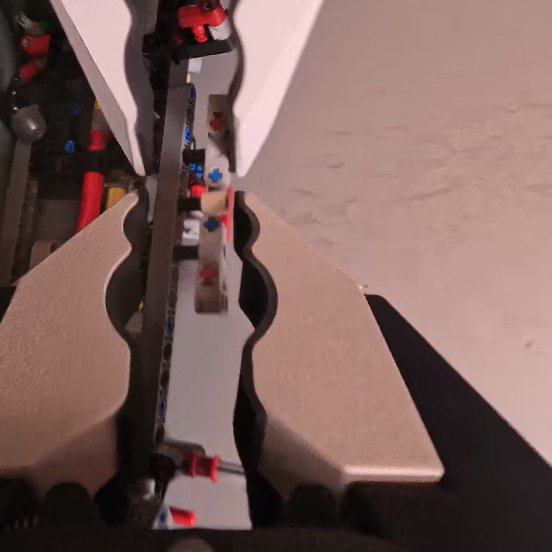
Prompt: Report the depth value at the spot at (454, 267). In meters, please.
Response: 0.197 m

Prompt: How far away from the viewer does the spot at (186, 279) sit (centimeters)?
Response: 18.5 cm

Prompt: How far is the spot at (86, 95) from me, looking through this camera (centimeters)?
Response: 16.4 cm

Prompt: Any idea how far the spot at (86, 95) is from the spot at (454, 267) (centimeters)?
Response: 15.6 cm

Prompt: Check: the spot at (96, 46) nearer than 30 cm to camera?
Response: Yes

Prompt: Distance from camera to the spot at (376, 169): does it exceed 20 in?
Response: No

